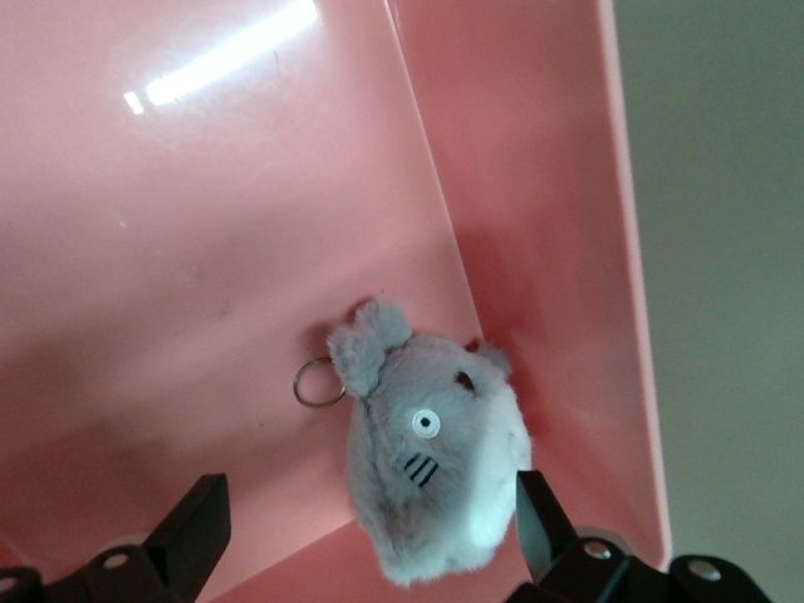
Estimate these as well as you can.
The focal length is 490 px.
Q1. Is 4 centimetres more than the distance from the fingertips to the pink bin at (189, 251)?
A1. Nope.

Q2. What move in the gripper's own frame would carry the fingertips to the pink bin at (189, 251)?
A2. 7.0 centimetres left, 7.7 centimetres up and 2.7 centimetres forward.

